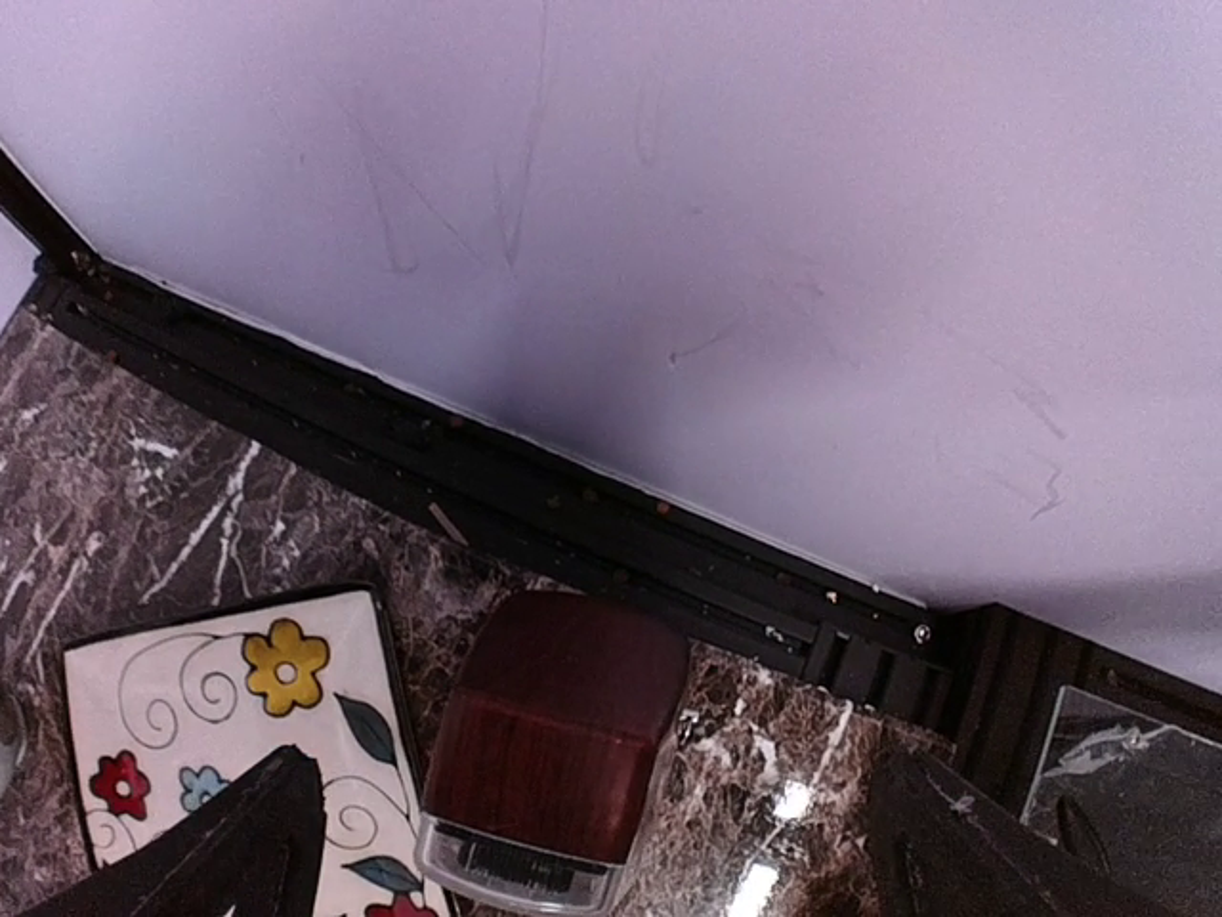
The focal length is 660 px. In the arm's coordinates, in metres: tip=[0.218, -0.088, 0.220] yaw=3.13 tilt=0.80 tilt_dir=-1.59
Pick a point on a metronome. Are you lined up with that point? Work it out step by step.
Metronome: pixel (554, 736)
Where the gripper would land if lowered vertically: (595, 785)
Error right in the picture ≈ -0.007 m
Error up in the picture ≈ 0.009 m
Picture right, in the arm's axes = (cos(yaw), sin(yaw)) = (cos(3.13), sin(3.13)) = (-1.000, 0.012)
Picture up, in the arm's axes = (-sin(yaw), cos(yaw)) = (-0.012, -1.000)
Move = error right * picture right + error up * picture up = -0.007 * (-1.000, 0.012) + 0.009 * (-0.012, -1.000) = (0.007, -0.009) m
New position = tip + move = (0.218, -0.088) + (0.007, -0.009) = (0.225, -0.097) m
Distance to move = sqrt(0.007^2 + (-0.009)^2) = 0.011 m
Lined up (within 0.02 m)? 0.011 < 0.02, so yes
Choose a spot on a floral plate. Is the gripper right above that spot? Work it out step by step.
Floral plate: pixel (210, 688)
Where the gripper would land if lowered vertically: (595, 785)
Error right in the picture ≈ -0.195 m
Error up in the picture ≈ 0.007 m
Picture right, in the arm's axes = (cos(yaw), sin(yaw)) = (cos(3.13), sin(3.13)) = (-1.000, 0.012)
Picture up, in the arm's axes = (-sin(yaw), cos(yaw)) = (-0.012, -1.000)
Move = error right * picture right + error up * picture up = -0.195 * (-1.000, 0.012) + 0.007 * (-0.012, -1.000) = (0.195, -0.009) m
New position = tip + move = (0.218, -0.088) + (0.195, -0.009) = (0.413, -0.097) m
Distance to move = sqrt(0.195^2 + (-0.009)^2) = 0.195 m
Lined up (within 0.02 m)? 0.195 >= 0.02, so no
